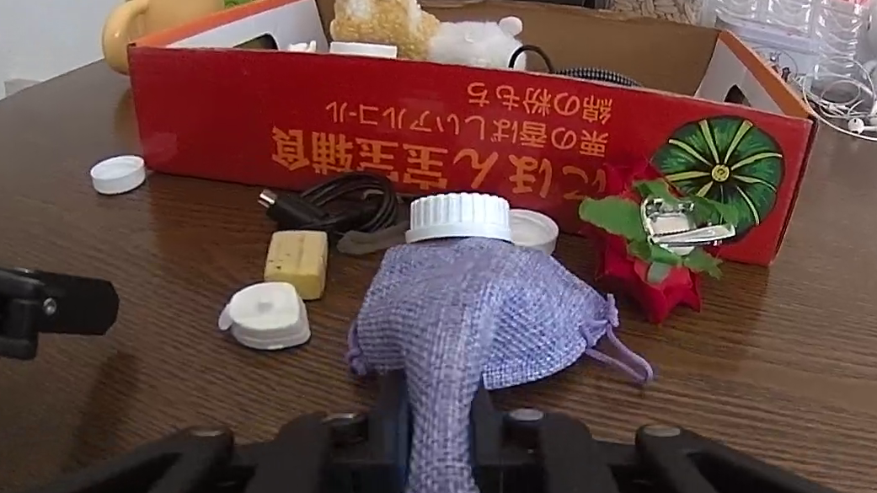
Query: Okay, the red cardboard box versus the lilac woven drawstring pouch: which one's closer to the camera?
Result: The lilac woven drawstring pouch.
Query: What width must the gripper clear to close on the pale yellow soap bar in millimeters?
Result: Around 22 mm.
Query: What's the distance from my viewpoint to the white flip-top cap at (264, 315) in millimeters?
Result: Around 200 mm.
